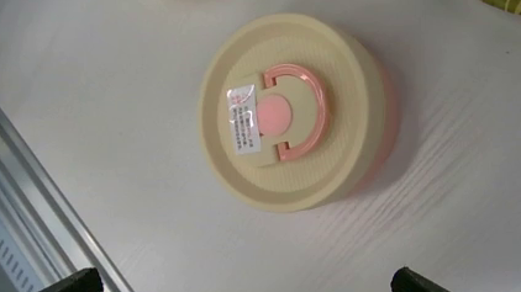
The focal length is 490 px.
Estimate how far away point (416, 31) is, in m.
0.299
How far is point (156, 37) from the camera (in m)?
0.403
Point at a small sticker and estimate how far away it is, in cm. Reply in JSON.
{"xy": [243, 120], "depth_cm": 29.3}
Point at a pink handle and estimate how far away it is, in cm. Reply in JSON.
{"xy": [295, 70], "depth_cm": 27.2}
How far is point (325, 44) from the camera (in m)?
0.265
